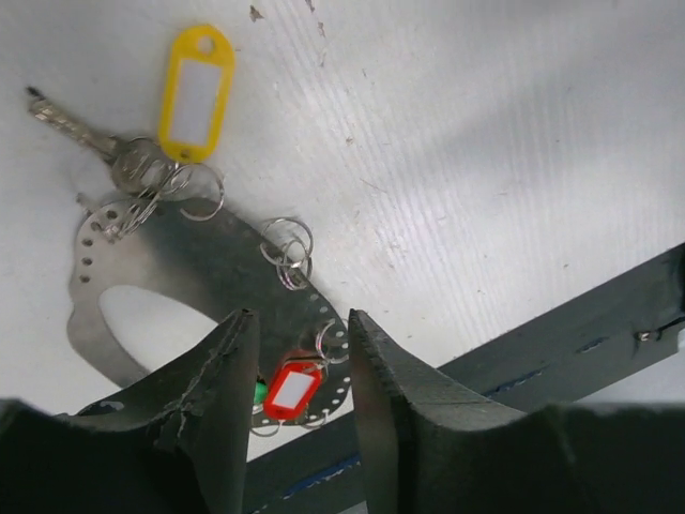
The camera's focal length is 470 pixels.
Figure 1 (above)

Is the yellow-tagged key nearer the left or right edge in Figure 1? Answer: left
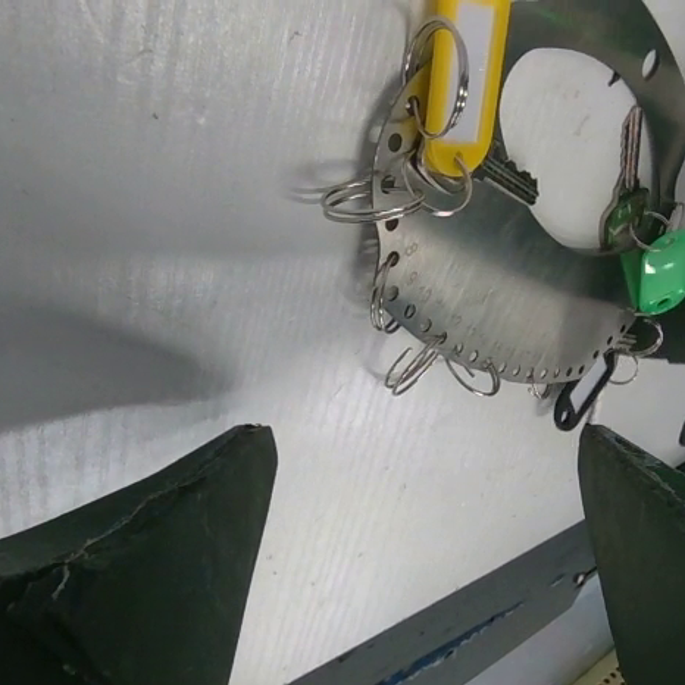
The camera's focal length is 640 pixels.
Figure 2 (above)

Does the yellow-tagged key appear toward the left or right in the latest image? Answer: right
